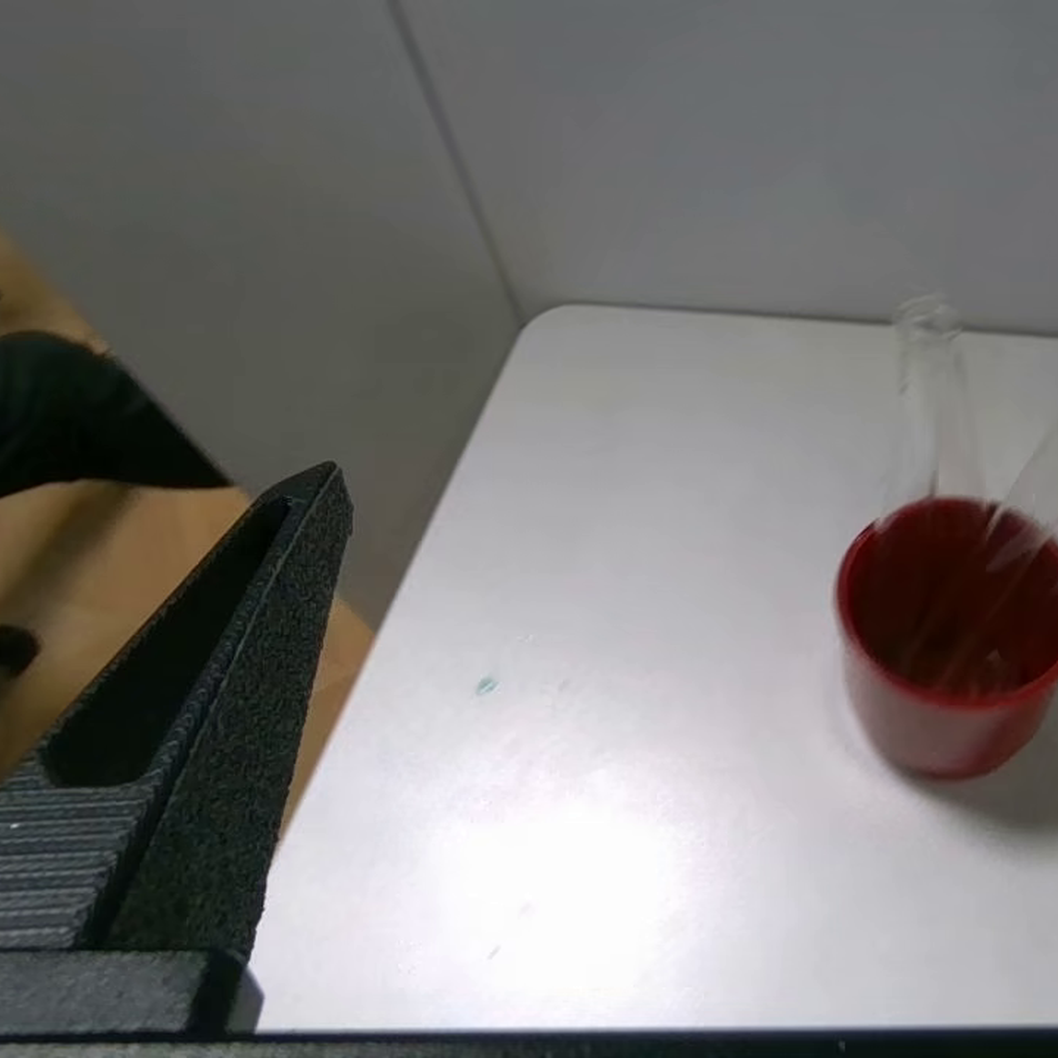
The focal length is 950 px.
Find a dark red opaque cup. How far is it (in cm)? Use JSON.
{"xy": [922, 592], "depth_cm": 37.0}
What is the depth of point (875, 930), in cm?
35.1
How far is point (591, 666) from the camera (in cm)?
43.5
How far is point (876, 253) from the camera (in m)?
0.483
